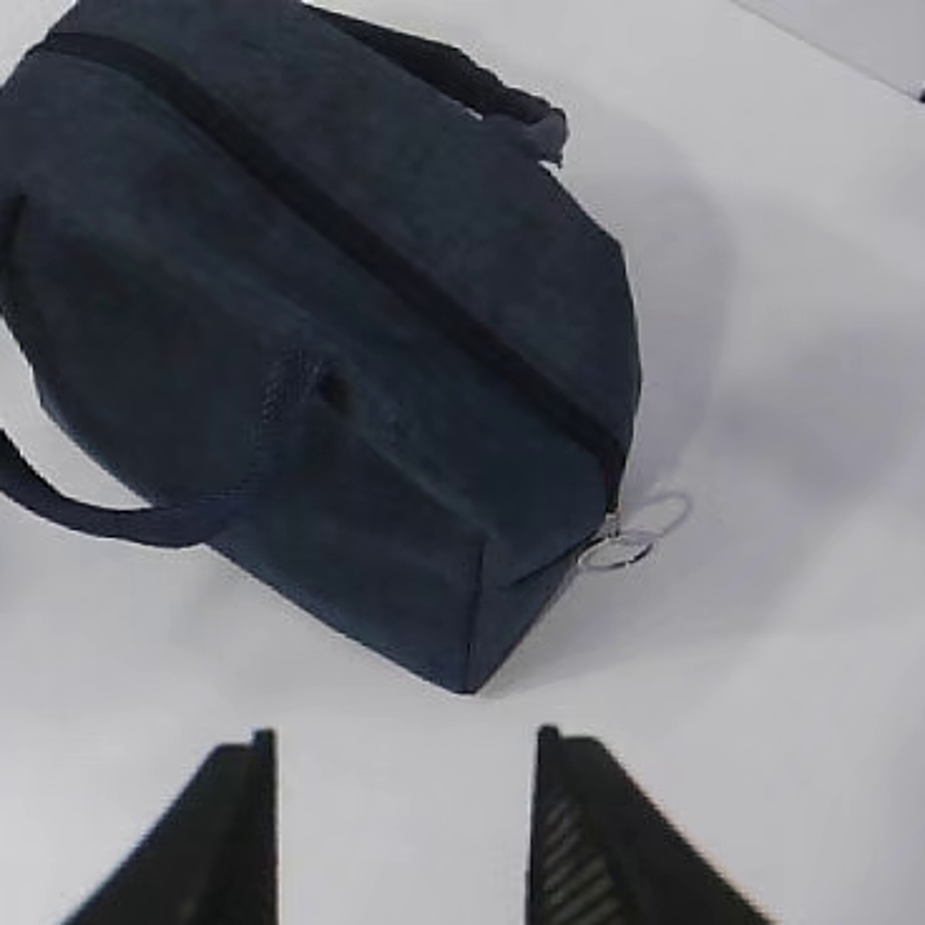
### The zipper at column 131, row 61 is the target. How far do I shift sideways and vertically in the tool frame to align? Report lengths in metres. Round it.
Move the gripper 0.07m to the left and 0.05m up.

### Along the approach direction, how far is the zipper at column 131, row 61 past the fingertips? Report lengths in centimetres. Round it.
The zipper at column 131, row 61: 30cm.

